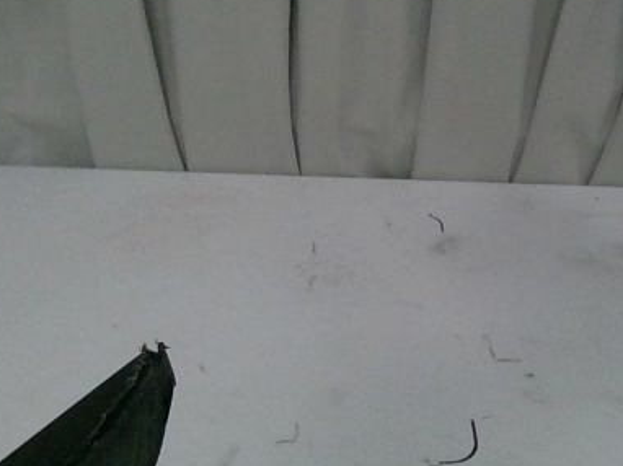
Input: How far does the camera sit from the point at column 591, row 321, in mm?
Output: 493 mm
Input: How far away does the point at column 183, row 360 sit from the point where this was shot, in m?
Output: 0.467 m
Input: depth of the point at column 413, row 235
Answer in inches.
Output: 23.6 in
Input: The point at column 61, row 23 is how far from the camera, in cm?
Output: 62.0 cm
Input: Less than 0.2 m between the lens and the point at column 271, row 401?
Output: Nope
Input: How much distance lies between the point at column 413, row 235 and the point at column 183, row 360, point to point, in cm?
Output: 24.3 cm
